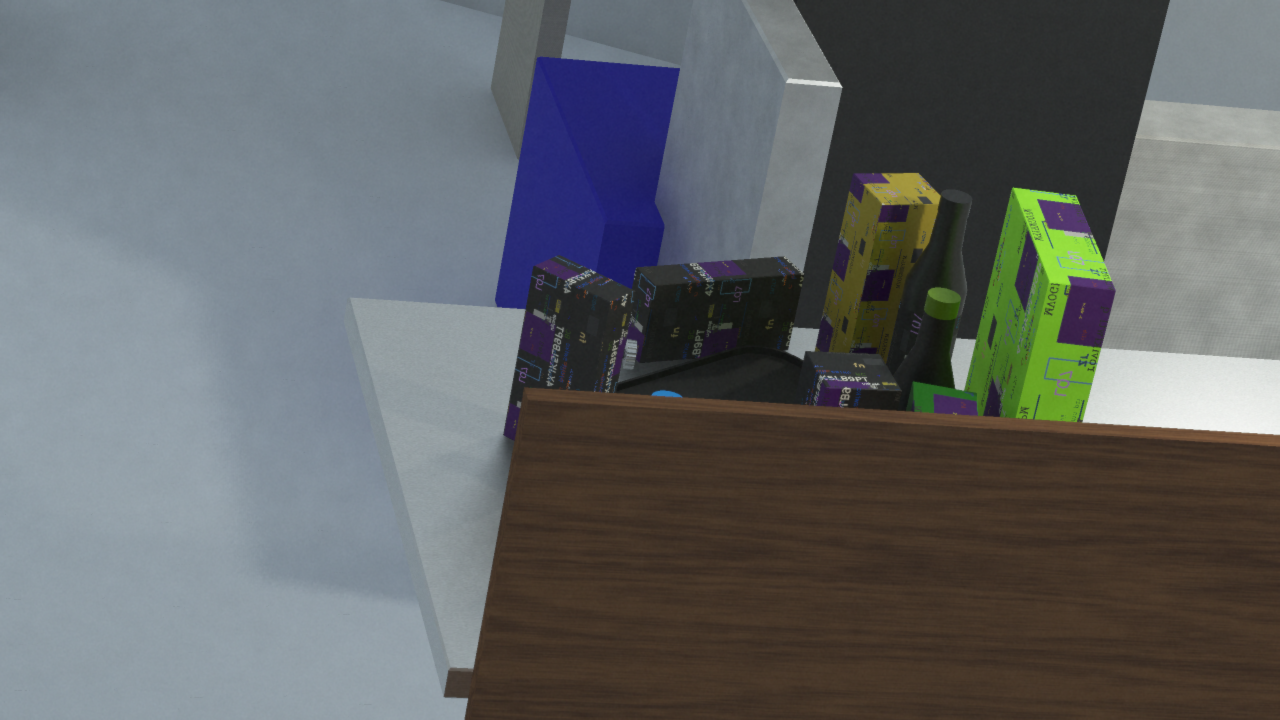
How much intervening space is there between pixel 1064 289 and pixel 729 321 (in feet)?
1.619

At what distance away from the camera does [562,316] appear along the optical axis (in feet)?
11.465

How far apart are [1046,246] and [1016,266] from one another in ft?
0.201

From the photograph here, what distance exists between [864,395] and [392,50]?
3.278 metres

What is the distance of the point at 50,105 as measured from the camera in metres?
6.107

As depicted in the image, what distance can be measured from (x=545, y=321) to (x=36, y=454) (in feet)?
5.812

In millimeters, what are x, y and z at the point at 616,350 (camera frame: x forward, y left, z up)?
(3503, 21, 9)

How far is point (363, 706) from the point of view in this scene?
4715mm

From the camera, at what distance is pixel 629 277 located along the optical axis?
516.4 centimetres

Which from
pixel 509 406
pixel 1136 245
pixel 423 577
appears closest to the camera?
pixel 423 577

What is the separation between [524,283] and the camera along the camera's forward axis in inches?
219.23

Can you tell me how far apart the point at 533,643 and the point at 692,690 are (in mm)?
141

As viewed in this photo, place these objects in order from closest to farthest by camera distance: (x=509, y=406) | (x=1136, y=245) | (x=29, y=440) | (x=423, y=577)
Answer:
(x=423, y=577), (x=509, y=406), (x=29, y=440), (x=1136, y=245)

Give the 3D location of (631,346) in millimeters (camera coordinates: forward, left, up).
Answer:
(3724, 8, 13)

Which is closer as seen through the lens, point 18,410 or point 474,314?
point 474,314

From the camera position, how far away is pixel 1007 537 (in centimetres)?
307.1

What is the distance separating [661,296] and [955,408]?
0.418 meters

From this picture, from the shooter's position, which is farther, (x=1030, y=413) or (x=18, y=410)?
(x=18, y=410)

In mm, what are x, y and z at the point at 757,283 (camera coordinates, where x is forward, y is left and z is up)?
(3776, -114, 74)

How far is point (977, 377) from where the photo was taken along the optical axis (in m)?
3.593

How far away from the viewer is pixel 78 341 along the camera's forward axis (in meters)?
5.424

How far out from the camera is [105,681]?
4.666 metres

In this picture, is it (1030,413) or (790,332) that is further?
(790,332)
